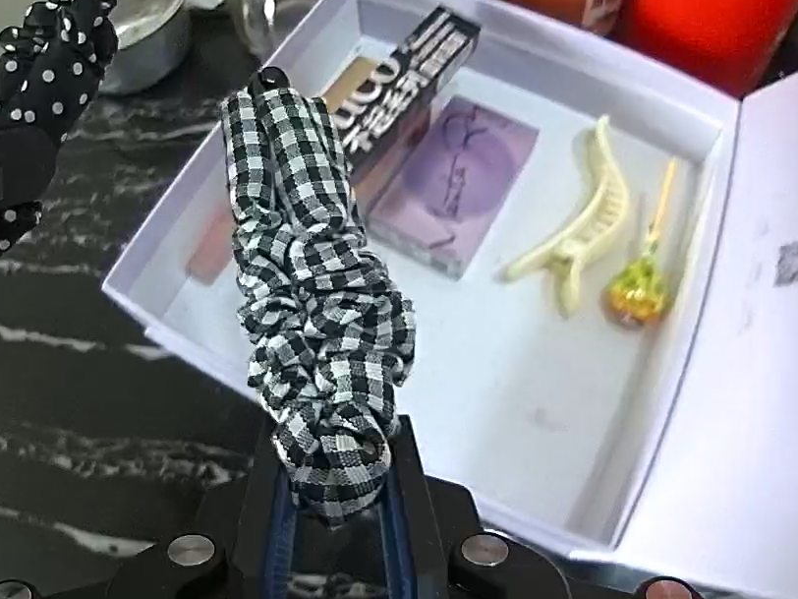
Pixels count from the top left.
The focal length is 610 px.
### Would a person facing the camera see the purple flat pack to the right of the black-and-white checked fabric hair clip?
No

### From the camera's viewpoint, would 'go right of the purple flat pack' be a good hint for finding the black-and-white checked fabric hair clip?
No

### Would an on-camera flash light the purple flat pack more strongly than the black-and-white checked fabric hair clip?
No

